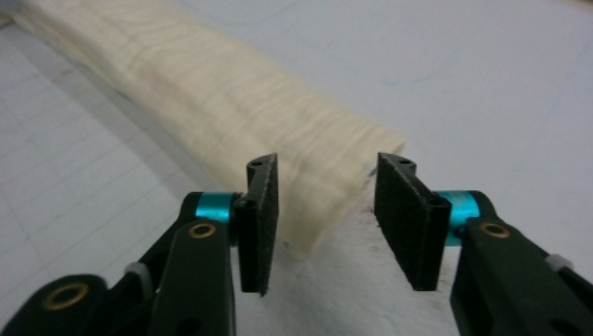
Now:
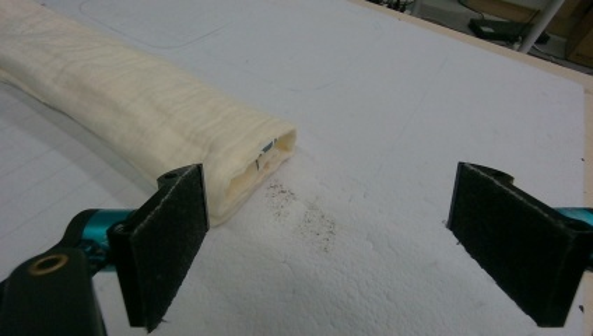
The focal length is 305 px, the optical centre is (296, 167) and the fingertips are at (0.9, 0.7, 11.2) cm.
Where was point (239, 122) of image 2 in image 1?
[336, 132]
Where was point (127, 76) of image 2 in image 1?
[204, 63]
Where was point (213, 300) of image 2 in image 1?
out of view
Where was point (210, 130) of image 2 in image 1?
[301, 141]
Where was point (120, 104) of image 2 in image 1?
[196, 100]
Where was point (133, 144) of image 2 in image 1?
[209, 151]
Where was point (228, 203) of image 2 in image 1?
[322, 235]
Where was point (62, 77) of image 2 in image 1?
[136, 64]
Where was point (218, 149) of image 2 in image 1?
[313, 169]
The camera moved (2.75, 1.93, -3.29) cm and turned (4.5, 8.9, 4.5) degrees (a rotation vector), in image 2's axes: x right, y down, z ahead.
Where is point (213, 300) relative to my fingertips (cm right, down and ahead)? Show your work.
In image 1: out of view, so can't triangulate
Depth by eye ≈ 13.8 cm
Right of the camera = (x − centre x) × depth / focal length = (213 − 296) × 13.8 / 305 = -3.8 cm
Down from the camera = (y − centre y) × depth / focal length = (300 − 167) × 13.8 / 305 = 6.0 cm
From the fingertips = (right, down, depth) − fingertips = (-3.8, 6.0, 13.8) − (0.9, 0.7, 11.2) = (-4.7, 5.3, 2.6) cm
If I closed now, would that point be between the fingertips? no
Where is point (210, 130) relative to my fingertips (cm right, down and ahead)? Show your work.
In image 1: (301, 141)
Lens distortion: small
Corrected for the turn = (301, 141) rotated by (-4.5, -8.9, -4.5) degrees = (252, 166)
Parallax in x = 252 − 210 = 42 px
Pixels from centre = 252 − 296 = -44 px
Depth = (focal length × move right − pixels from centre × move ahead) / parallax = (305 × 2.75 − (-44) × (-3.29)) / 42 = (838.75 − 144.76) / 42 = 693.99 / 42 = 16.5 cm
Right of the camera = (x − centre x) × depth / focal length = (210 − 296) × 16.5 / 305 = -4.7 cm
Down from the camera = (y − centre y) × depth / focal length = (130 − 167) × 16.5 / 305 = -2.0 cm
From the fingertips = (right, down, depth) − fingertips = (-4.7, -2.0, 16.5) − (0.9, 0.7, 11.2) = (-5.6, -2.7, 5.3) cm
If I closed now, would that point be between the fingertips? no
